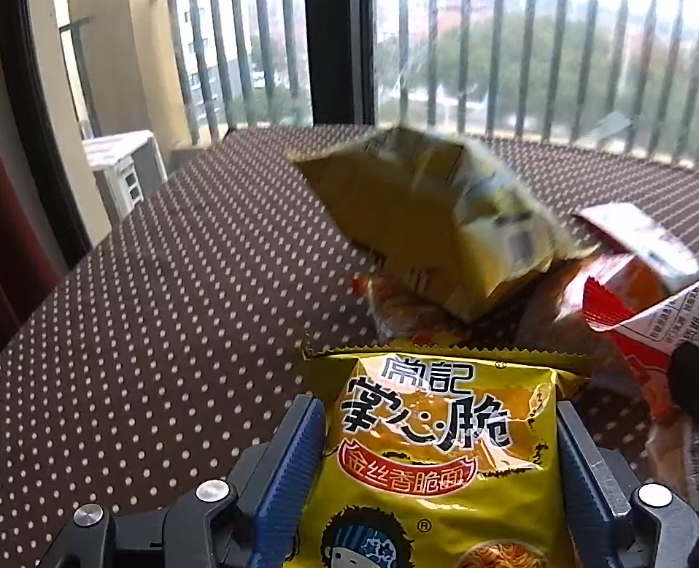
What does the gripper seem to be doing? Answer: It seems to be picking up or moving a snack packet.
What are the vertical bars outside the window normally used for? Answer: They are a railing that keeps people from falling.
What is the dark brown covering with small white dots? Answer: A tablecloth
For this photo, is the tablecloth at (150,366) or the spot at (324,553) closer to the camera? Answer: the spot at (324,553)
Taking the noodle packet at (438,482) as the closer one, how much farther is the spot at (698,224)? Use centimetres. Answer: about 23.7 cm
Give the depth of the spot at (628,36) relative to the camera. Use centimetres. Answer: about 51.9 cm
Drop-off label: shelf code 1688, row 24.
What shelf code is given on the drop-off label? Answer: The shelf code is 1688.
